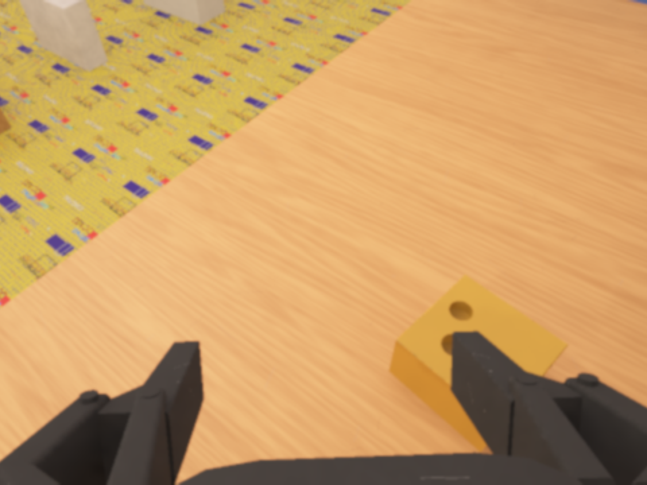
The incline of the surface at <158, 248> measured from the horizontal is 0°.
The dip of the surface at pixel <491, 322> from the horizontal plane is 0°.
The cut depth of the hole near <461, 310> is 0.7 centimeters.
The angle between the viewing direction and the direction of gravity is 40°.
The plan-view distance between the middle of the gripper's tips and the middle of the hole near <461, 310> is 10.3 centimeters.
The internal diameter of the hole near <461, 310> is 1.3 centimeters.
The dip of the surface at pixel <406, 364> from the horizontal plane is 90°.
